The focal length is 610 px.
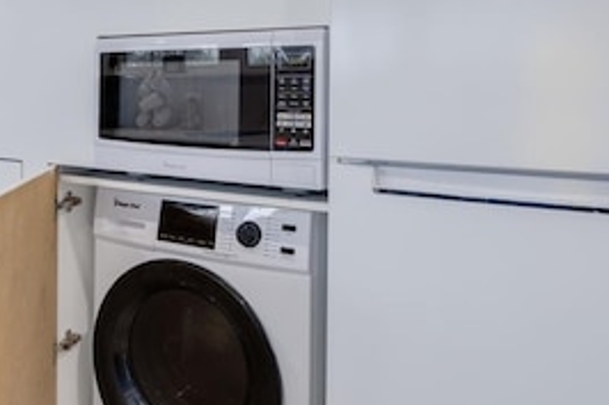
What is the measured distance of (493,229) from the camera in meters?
1.06

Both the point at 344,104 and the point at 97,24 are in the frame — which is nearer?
the point at 344,104

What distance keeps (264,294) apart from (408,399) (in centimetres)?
36

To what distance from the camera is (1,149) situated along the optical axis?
1.60m

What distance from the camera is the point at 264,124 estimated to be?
1.23 m

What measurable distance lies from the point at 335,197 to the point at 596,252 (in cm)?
41

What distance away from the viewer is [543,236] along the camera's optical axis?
1.03 meters

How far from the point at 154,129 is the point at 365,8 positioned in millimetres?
556

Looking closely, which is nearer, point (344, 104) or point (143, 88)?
point (344, 104)

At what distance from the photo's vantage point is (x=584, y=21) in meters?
0.95

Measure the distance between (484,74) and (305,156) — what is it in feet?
1.21

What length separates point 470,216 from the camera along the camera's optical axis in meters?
1.07

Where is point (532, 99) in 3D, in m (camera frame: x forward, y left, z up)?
(0.99, -0.34, 0.17)

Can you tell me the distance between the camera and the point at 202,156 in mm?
1301

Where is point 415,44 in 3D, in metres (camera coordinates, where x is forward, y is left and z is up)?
(1.04, -0.18, 0.27)

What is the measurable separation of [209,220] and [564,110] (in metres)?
0.76

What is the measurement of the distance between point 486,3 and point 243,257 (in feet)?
2.36

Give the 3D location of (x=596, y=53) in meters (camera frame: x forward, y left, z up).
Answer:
(0.95, -0.42, 0.23)

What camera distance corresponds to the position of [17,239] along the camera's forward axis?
4.19ft

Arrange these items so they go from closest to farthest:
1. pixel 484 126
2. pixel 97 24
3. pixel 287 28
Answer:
pixel 484 126 → pixel 287 28 → pixel 97 24

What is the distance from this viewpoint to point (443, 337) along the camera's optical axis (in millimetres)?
1115

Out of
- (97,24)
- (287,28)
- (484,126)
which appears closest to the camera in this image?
(484,126)

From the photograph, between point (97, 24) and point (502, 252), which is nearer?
point (502, 252)
